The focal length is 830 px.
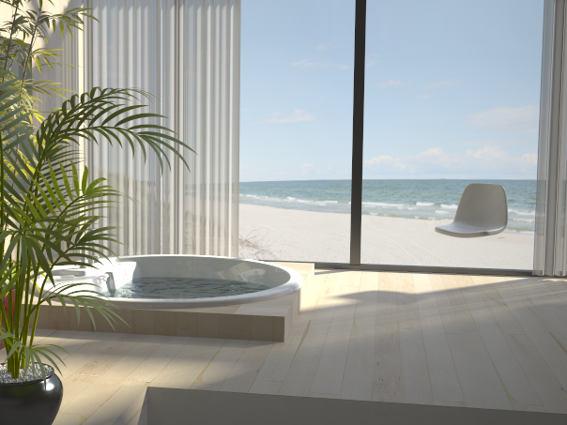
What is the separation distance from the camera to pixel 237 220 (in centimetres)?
611

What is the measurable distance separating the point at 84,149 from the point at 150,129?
1.76 feet

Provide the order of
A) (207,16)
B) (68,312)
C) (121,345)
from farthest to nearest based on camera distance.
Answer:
(207,16) → (68,312) → (121,345)

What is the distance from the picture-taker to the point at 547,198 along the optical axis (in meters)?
5.87

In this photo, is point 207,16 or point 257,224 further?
point 257,224

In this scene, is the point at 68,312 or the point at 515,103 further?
the point at 515,103

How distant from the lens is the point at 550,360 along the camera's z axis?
3801 mm

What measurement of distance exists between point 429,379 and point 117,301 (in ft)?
5.24

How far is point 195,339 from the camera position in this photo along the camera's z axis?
4.04m

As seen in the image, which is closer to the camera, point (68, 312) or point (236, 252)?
point (68, 312)

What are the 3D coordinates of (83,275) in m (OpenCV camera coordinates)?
(-1.21, 0.38, 4.98)

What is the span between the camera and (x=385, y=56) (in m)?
16.0

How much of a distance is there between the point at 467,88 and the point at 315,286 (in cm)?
1126

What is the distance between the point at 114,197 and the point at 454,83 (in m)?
10.9

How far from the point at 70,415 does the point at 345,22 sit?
13.9 m

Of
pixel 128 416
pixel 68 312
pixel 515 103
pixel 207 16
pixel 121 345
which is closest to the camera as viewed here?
pixel 128 416

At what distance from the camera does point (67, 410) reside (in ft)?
9.77

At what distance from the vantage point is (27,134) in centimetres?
269

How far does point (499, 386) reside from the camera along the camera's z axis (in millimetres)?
3406

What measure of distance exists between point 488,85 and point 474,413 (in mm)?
13400

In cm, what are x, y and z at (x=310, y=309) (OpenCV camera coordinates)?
(15, 55, 477)

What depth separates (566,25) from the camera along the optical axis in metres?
5.74

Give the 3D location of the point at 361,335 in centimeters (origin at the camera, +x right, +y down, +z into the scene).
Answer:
(39, 61, 419)
